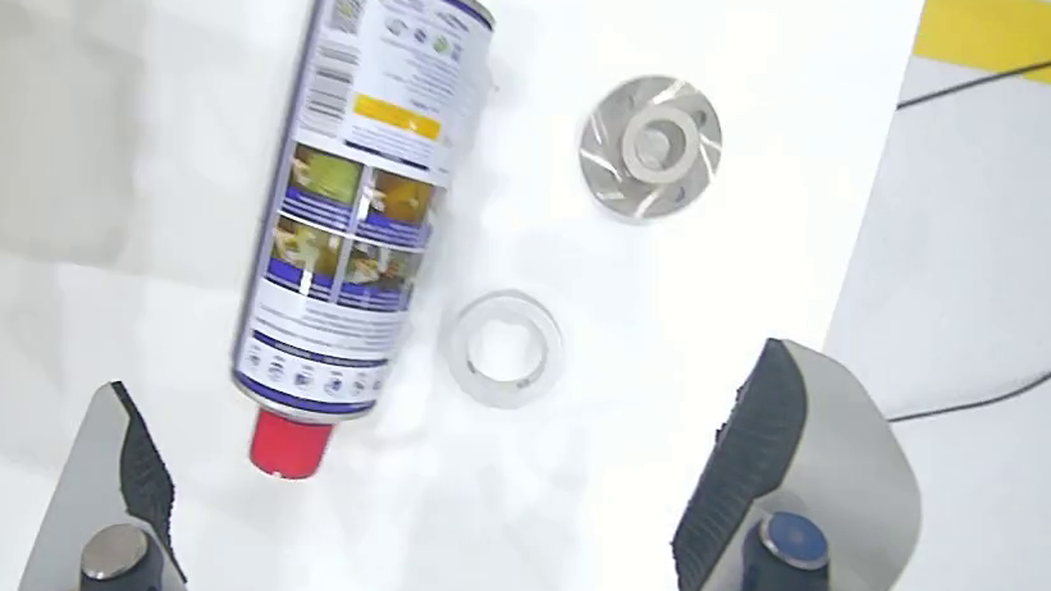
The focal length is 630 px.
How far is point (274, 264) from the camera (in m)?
0.232
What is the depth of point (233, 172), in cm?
28.9
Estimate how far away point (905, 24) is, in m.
0.256
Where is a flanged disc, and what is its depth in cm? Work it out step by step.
Pixel: (652, 147)
Endpoints: (600, 204), (700, 92)
Span in pixels = √((700 - 600)² + (204 - 92)²) = 150 px
Physical span ≈ 6.4 cm
Depth = focal length × physical span / span in pixels = 630 × 6.4 / 150 = 26.9 cm
